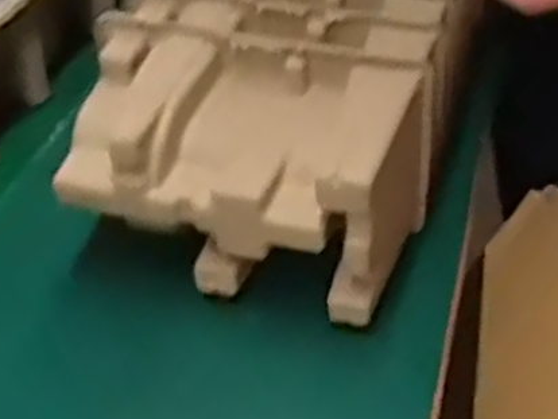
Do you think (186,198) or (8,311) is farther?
(8,311)

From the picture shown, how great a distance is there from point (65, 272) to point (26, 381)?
75 mm

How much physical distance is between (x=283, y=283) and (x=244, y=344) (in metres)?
0.051

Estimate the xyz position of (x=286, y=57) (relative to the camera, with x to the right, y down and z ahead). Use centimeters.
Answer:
(0.5, -9.3, 56.0)

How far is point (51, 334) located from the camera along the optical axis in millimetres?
623

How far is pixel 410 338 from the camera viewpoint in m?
0.560

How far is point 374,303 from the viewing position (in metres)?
0.556

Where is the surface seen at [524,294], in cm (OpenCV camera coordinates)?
(17.5, 6.1, 63.7)

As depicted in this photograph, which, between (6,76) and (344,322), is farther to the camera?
(6,76)

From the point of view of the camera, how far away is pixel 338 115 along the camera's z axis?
0.536 m

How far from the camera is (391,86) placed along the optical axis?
52.9 cm

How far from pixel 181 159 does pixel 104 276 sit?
11.4 cm

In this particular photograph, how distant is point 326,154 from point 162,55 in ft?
0.435

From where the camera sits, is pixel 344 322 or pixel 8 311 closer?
pixel 344 322

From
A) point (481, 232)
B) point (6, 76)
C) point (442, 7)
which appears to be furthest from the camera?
point (481, 232)

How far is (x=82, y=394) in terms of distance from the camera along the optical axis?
24.36 inches

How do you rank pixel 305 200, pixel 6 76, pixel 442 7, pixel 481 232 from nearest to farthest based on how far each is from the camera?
pixel 305 200, pixel 442 7, pixel 6 76, pixel 481 232

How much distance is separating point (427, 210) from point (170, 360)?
0.199 metres

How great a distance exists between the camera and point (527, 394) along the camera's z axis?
648 millimetres

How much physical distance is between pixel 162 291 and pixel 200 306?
2.8 cm

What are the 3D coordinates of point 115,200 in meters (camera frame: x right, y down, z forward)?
(-0.098, -0.006, 0.562)

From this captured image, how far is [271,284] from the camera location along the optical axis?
0.586 m

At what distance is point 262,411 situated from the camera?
0.597m
